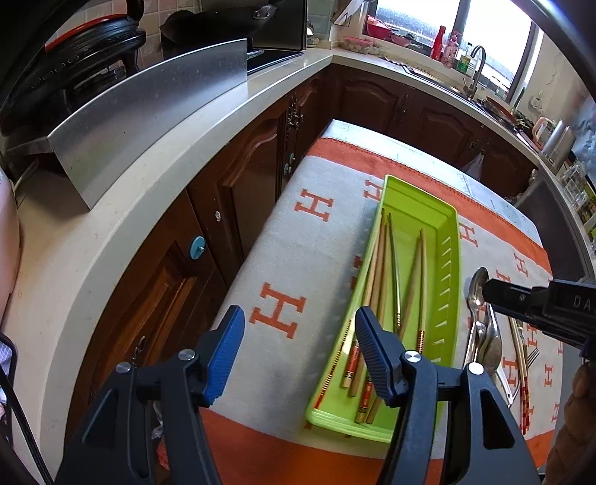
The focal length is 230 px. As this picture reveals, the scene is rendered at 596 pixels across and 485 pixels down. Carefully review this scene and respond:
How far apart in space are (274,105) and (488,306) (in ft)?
1.700

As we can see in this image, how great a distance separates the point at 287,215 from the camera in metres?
0.285

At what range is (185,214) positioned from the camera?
27.1 cm

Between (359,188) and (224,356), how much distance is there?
0.304 meters

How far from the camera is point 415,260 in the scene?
266mm

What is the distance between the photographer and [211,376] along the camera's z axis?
7.0cm

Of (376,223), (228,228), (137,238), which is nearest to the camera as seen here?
(137,238)

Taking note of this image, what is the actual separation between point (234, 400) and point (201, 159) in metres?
0.250

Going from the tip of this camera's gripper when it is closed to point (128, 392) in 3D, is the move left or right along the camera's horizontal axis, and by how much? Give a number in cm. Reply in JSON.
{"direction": "left", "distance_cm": 5.7}

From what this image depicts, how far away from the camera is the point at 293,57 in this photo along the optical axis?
1.600 feet

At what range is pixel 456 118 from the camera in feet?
2.100

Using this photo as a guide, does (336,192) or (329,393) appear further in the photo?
(336,192)

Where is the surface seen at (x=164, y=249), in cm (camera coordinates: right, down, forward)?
(-16.3, -0.6, 25.1)

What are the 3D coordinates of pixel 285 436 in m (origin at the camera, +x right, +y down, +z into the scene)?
(-0.010, 0.163, 0.157)

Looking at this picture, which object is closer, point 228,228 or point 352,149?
point 352,149

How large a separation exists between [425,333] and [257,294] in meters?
0.191

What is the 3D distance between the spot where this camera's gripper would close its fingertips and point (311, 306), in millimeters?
100

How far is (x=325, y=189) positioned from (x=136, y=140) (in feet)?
0.835

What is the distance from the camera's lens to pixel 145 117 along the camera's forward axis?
0.172 meters

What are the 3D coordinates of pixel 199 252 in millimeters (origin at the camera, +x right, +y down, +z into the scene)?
(-151, -3, 333)

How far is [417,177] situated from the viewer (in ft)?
1.199

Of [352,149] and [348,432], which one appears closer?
[348,432]

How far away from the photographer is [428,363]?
68 millimetres

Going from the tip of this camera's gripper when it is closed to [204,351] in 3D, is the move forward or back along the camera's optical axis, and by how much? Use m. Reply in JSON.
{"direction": "back", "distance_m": 0.051}

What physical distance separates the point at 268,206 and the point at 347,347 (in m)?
0.491

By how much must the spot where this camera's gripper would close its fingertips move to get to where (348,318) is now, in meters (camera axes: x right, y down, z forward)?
(0.042, 0.017, 0.046)

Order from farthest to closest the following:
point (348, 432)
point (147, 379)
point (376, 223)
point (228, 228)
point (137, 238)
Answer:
point (228, 228), point (376, 223), point (137, 238), point (348, 432), point (147, 379)
